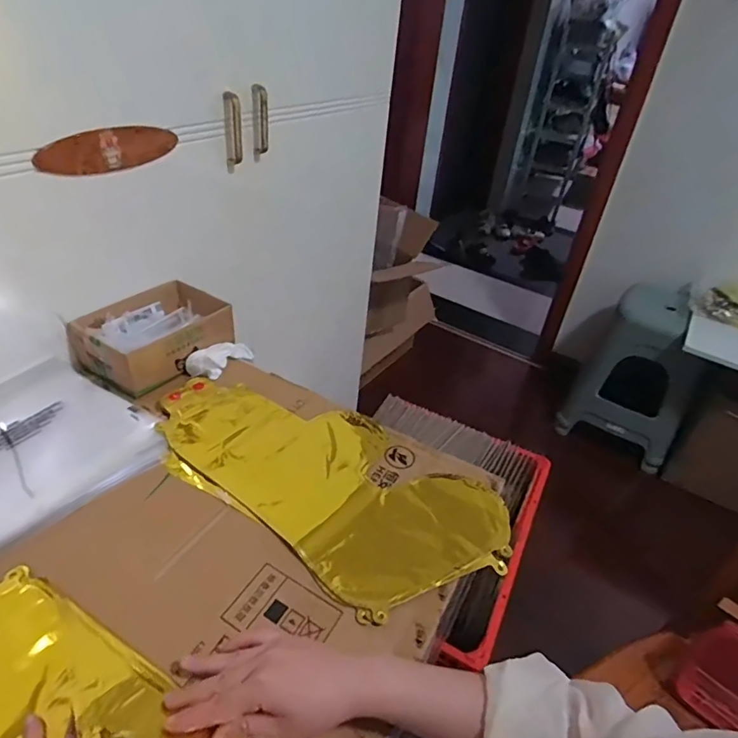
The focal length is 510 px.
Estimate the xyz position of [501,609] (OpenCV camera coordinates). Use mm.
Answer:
(199, 362, 760)

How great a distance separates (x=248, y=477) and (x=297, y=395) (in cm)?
16.4

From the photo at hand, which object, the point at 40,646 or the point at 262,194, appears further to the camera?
the point at 262,194

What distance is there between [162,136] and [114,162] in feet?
0.27

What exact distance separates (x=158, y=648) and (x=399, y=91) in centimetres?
265.1

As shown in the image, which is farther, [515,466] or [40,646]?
[515,466]

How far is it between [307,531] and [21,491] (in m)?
0.48

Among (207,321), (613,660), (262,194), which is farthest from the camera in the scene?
(262,194)

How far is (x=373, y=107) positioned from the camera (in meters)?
1.19

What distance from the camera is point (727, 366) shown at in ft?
5.36

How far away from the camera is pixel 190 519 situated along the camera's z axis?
1.739 ft

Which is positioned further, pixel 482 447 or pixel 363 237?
pixel 363 237

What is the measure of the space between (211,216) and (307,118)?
37.6cm

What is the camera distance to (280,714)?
1.210 feet

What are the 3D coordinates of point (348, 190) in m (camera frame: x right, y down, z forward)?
(-0.055, -0.474, 1.338)

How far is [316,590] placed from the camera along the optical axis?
0.48 meters

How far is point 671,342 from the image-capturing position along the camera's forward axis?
1757 millimetres

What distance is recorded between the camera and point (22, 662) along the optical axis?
1.345ft

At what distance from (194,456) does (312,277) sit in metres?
0.97

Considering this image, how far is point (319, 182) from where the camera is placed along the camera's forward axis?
4.373ft

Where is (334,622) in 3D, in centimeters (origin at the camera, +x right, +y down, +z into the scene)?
(-3.2, 23.3, 46.5)

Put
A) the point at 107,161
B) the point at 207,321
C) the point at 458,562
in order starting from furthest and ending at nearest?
the point at 207,321 → the point at 107,161 → the point at 458,562

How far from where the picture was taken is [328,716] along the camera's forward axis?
37.4 cm
